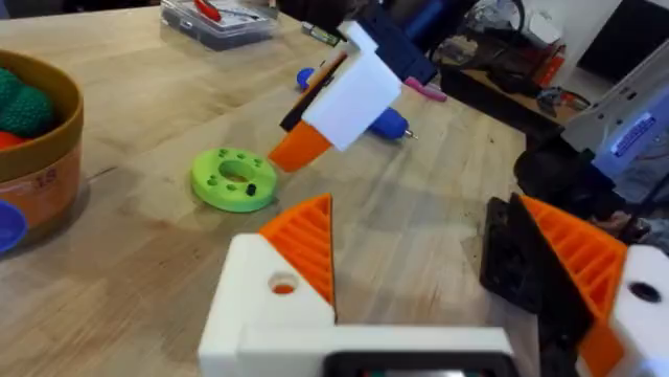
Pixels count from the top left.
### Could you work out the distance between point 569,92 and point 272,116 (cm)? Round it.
Around 198 cm.

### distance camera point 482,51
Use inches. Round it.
Around 77 in.

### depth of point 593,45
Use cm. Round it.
Around 182 cm.

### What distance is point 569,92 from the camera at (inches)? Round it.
Around 78 in.

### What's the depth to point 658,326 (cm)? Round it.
Around 10 cm.

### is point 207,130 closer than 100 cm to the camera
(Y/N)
Y.

